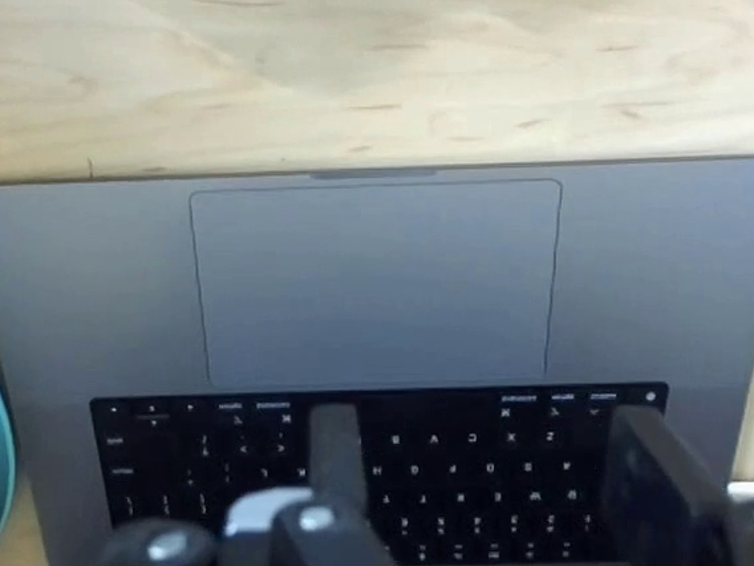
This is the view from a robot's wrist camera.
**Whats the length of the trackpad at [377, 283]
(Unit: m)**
0.158

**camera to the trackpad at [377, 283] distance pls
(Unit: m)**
0.441

